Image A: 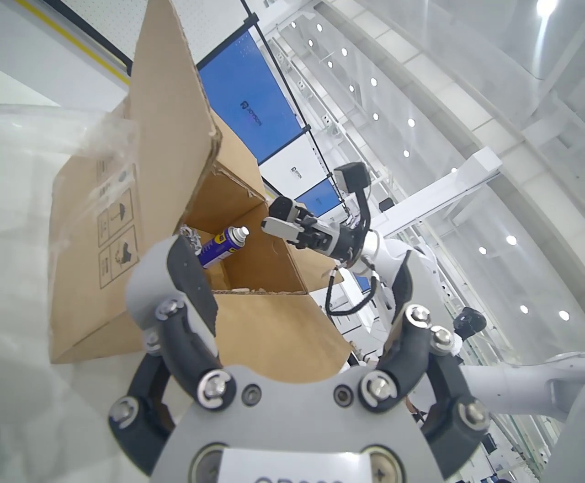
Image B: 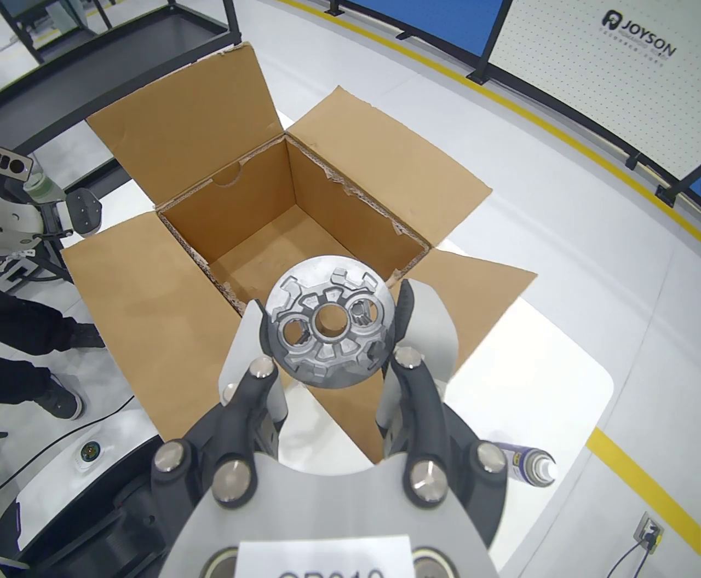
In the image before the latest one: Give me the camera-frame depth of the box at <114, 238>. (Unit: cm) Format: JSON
{"estimate_cm": 17.1}
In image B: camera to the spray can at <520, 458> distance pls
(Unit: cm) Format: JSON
{"estimate_cm": 31.9}
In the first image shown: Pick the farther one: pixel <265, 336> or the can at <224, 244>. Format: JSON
{"estimate": "can at <224, 244>"}
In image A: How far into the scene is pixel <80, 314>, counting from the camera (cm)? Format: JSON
{"estimate_cm": 17.0}
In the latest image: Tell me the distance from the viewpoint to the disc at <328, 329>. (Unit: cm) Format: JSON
{"estimate_cm": 10.4}
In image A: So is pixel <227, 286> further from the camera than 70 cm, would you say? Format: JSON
{"estimate": false}
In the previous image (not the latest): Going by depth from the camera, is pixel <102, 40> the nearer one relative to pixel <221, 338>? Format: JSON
{"estimate": false}
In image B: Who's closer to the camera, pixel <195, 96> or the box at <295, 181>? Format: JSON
{"estimate": "pixel <195, 96>"}
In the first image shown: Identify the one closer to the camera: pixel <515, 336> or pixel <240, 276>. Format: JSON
{"estimate": "pixel <240, 276>"}
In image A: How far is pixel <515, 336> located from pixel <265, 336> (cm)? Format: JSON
{"estimate_cm": 742.5}
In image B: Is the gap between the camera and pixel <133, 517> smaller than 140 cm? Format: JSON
{"estimate": true}
